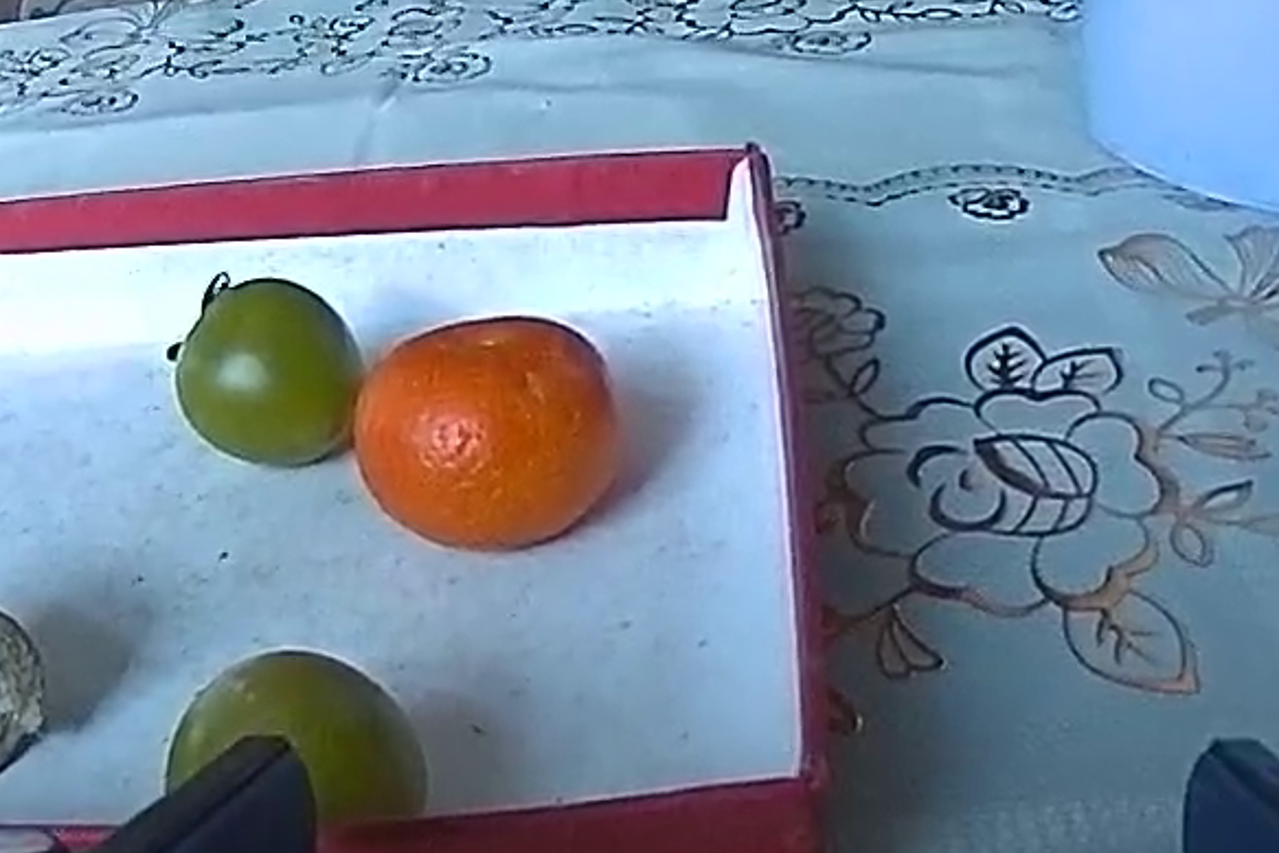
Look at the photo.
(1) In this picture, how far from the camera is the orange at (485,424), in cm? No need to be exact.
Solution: 26
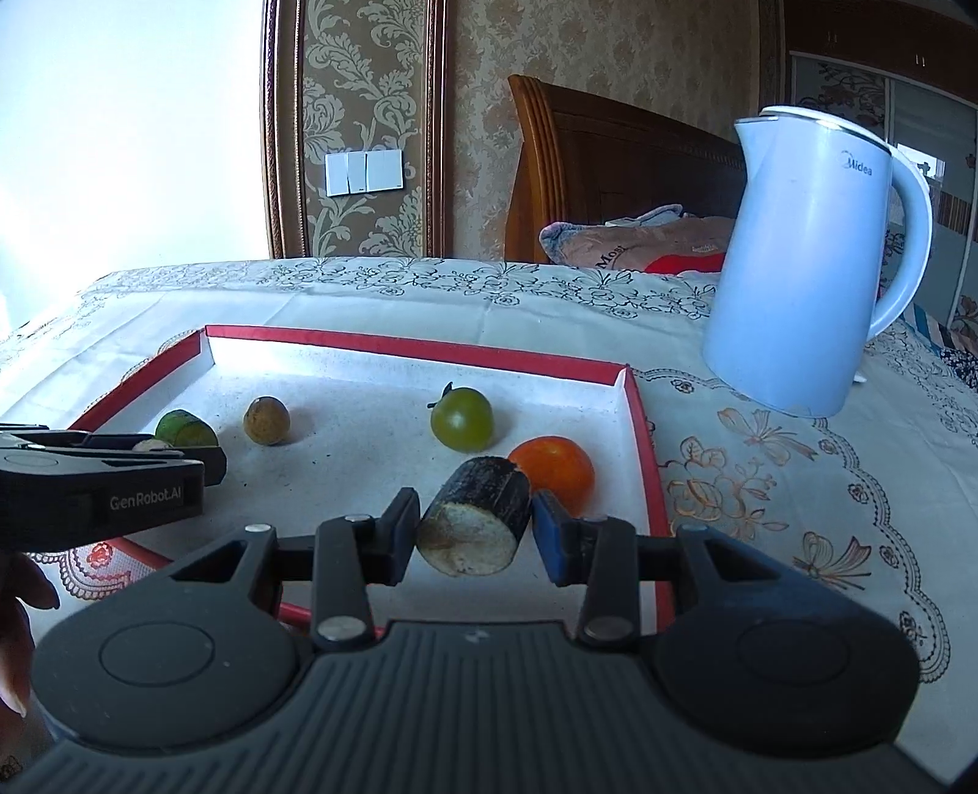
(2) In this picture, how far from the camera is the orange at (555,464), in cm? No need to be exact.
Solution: 20
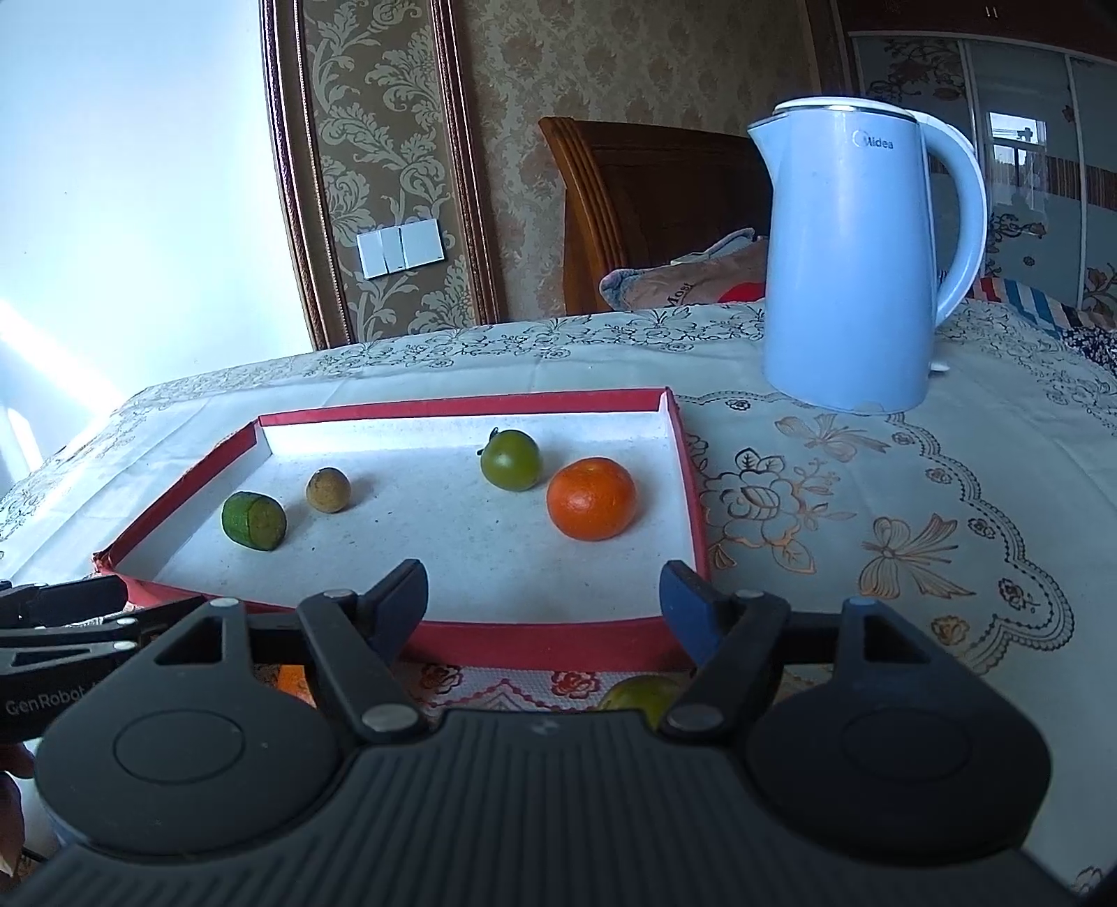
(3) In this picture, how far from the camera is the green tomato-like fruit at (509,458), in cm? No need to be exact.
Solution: 28
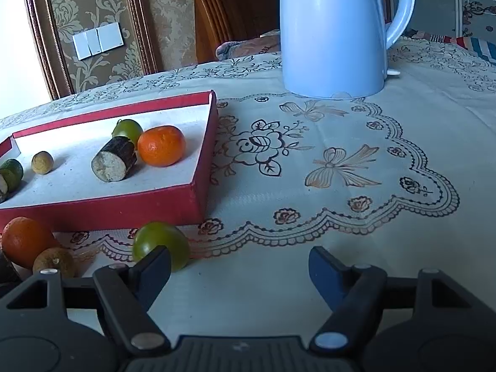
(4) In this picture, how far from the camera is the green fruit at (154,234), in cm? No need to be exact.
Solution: 17
